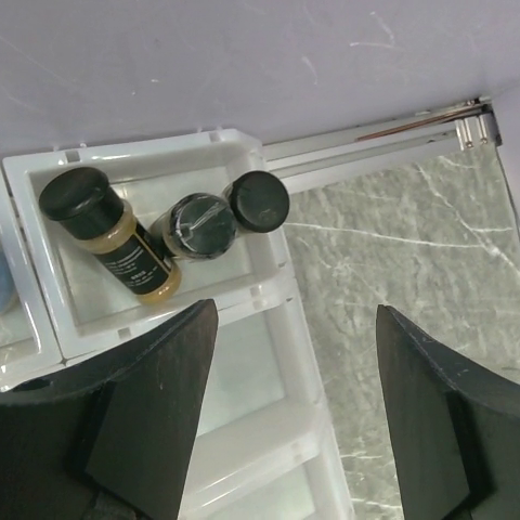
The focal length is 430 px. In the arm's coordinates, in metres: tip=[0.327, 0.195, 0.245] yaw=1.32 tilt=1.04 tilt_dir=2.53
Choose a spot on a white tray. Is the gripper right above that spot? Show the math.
White tray: pixel (14, 349)
Where the gripper would land: (173, 299)
Offset right in the picture ≈ -0.096 m
Offset up in the picture ≈ -0.029 m
Picture right, in the arm's axes = (cos(yaw), sin(yaw)) = (cos(1.32), sin(1.32)) = (0.248, 0.969)
Picture up, in the arm's axes = (-sin(yaw), cos(yaw)) = (-0.969, 0.248)
Move = offset right × picture right + offset up × picture up = -0.096 × (0.248, 0.969) + (-0.029) × (-0.969, 0.248) = (0.004, -0.100) m
New position = tip + move = (0.327, 0.195) + (0.004, -0.100) = (0.331, 0.095) m
Distance to move = √(0.004² + (-0.100)²) = 0.100 m
Lined up (within 0.02 m)? 0.100 ≥ 0.02, so no
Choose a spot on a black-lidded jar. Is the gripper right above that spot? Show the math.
Black-lidded jar: pixel (81, 200)
Where the gripper would land: (173, 299)
Offset right in the picture ≈ -0.065 m
Offset up in the picture ≈ 0.058 m
Picture right, in the arm's axes = (cos(yaw), sin(yaw)) = (cos(1.32), sin(1.32)) = (0.248, 0.969)
Picture up, in the arm's axes = (-sin(yaw), cos(yaw)) = (-0.969, 0.248)
Move = offset right × picture right + offset up × picture up = -0.065 × (0.248, 0.969) + 0.058 × (-0.969, 0.248) = (-0.072, -0.049) m
New position = tip + move = (0.327, 0.195) + (-0.072, -0.049) = (0.255, 0.146) m
Distance to move = √((-0.072)² + (-0.049)²) = 0.087 m
Lined up (within 0.02 m)? 0.087 ≥ 0.02, so no
